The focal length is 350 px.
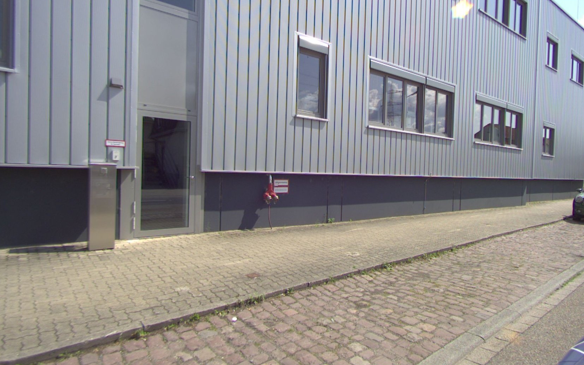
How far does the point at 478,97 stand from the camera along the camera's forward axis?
42.7ft

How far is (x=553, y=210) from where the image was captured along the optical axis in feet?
48.2

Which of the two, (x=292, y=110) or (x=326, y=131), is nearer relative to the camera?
(x=292, y=110)

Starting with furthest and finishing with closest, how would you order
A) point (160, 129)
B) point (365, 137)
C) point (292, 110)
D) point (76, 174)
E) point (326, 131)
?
1. point (160, 129)
2. point (365, 137)
3. point (326, 131)
4. point (292, 110)
5. point (76, 174)

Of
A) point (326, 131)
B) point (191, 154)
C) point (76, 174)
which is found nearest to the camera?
point (76, 174)

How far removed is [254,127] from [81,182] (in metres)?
3.32

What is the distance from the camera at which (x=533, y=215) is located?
500 inches

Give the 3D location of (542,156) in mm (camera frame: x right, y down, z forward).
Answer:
(13760, -1372, 18914)

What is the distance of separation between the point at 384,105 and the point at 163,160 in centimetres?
772

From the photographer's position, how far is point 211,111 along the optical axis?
6.93 m

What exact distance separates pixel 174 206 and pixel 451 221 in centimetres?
774

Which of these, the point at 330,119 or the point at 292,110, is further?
the point at 330,119

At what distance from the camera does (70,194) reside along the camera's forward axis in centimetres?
570

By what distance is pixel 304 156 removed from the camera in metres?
8.30

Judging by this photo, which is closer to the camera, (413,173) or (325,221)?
(325,221)

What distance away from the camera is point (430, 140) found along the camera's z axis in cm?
1131

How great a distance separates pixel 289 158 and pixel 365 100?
2959mm

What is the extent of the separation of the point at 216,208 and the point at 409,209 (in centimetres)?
654

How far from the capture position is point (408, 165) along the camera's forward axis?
1072cm

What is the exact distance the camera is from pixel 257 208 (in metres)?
7.84

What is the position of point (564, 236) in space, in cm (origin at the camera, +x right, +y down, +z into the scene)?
(710, 136, 902)

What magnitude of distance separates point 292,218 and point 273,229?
0.71 meters

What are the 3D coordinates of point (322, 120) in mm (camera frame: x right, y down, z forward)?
(761, -1453, 8533)
